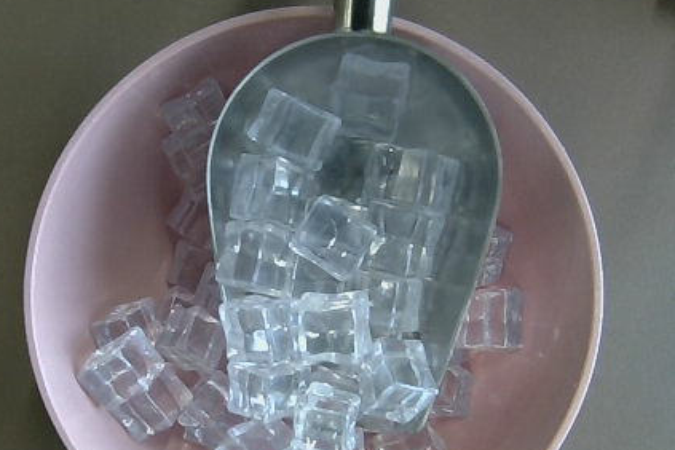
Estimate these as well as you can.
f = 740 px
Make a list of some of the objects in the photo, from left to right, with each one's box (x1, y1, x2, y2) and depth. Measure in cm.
- clear ice cube: [91, 297, 160, 348]; 30.7 cm
- clear ice cube: [156, 306, 225, 372]; 30.2 cm
- clear ice cube: [160, 77, 225, 131]; 28.3 cm
- clear ice cube: [217, 220, 297, 297]; 26.7 cm
- clear ice cube: [219, 295, 294, 364]; 26.9 cm
- clear ice cube: [227, 361, 300, 421]; 27.4 cm
- clear ice cube: [230, 153, 318, 227]; 26.6 cm
- clear ice cube: [246, 88, 341, 169]; 26.2 cm
- clear ice cube: [290, 195, 378, 281]; 26.1 cm
- clear ice cube: [295, 290, 372, 365]; 26.2 cm
- clear ice cube: [330, 51, 410, 140]; 25.7 cm
- clear ice cube: [361, 338, 437, 431]; 25.9 cm
- clear ice cube: [362, 144, 463, 214]; 25.9 cm
- clear ice cube: [456, 287, 523, 351]; 29.8 cm

